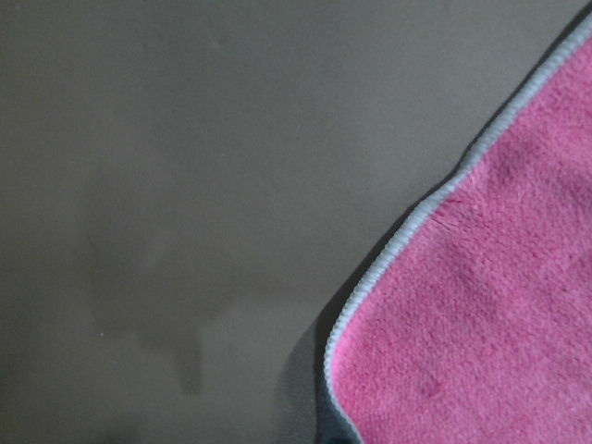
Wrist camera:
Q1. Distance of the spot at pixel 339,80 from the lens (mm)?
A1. 176 mm

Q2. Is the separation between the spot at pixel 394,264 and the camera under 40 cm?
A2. yes

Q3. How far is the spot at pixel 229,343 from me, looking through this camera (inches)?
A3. 7.0 in

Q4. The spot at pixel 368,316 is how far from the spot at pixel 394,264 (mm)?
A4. 24 mm

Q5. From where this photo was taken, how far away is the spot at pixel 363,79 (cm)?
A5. 17.6 cm

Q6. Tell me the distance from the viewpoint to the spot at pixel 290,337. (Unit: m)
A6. 0.179 m

